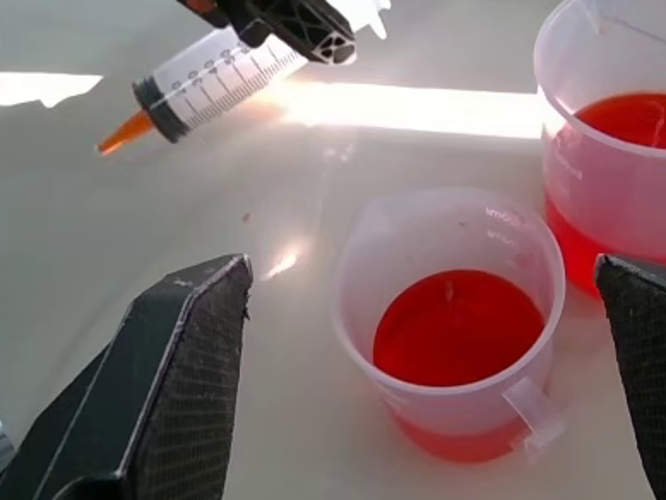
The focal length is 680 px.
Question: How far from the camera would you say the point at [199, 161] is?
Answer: 0.391m.

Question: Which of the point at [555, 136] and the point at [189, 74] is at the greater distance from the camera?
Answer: The point at [189, 74].

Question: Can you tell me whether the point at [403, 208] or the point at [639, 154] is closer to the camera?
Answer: The point at [639, 154].

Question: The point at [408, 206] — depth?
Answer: 0.240m.

